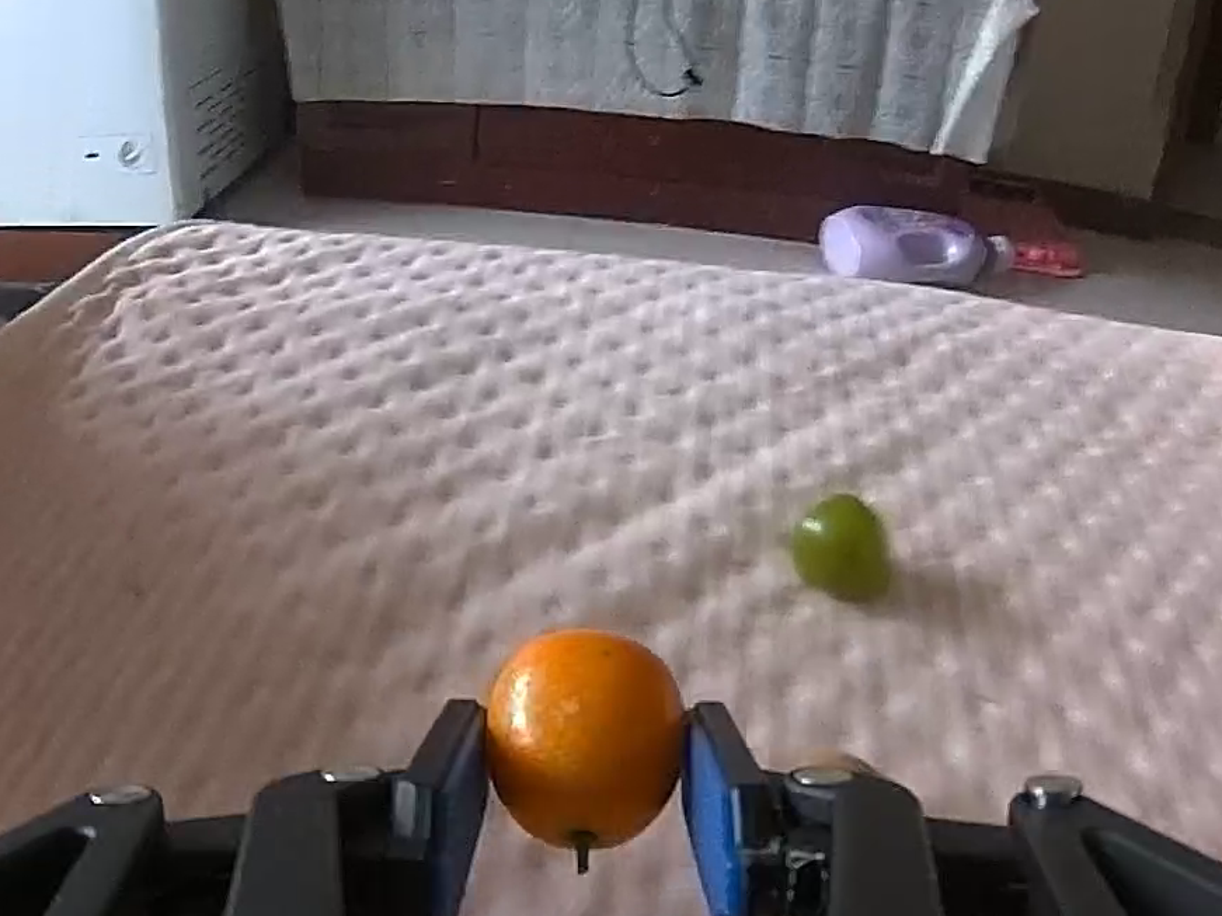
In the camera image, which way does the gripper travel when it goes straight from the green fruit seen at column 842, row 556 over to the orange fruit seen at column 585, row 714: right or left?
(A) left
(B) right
(A)

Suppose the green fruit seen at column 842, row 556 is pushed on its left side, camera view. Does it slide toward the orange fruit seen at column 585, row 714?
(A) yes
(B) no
(B)

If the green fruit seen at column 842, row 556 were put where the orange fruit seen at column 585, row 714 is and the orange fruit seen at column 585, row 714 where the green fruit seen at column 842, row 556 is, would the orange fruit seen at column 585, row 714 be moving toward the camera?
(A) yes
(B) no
(B)

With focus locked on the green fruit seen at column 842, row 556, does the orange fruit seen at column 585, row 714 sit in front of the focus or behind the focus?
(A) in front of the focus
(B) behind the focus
(A)

